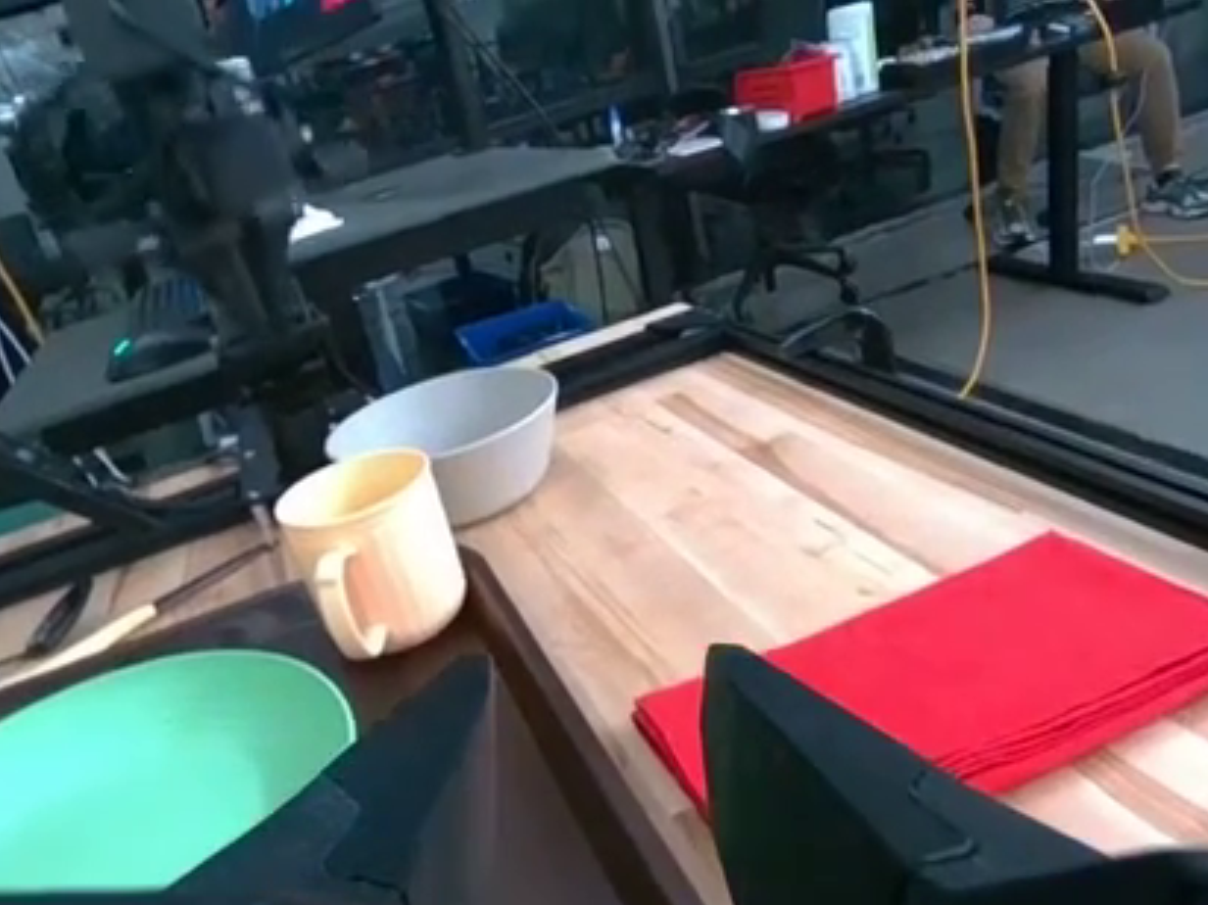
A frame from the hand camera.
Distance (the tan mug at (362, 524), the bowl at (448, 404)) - 28 cm.
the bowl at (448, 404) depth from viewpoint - 74 cm.
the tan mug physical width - 8 cm.
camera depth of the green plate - 47 cm.
